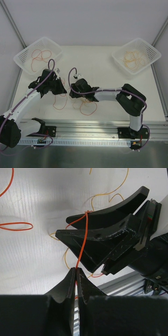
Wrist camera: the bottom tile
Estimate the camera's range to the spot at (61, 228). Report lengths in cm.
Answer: It's roughly 25.3 cm from the lens.
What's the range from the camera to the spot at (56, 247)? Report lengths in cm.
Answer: Roughly 26.1 cm.
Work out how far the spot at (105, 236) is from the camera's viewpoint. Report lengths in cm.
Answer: 14.9 cm or so.
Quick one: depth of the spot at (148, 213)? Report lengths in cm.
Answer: 15.4 cm.
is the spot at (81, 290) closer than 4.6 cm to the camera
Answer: No
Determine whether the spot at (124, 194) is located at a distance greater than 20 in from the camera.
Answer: No
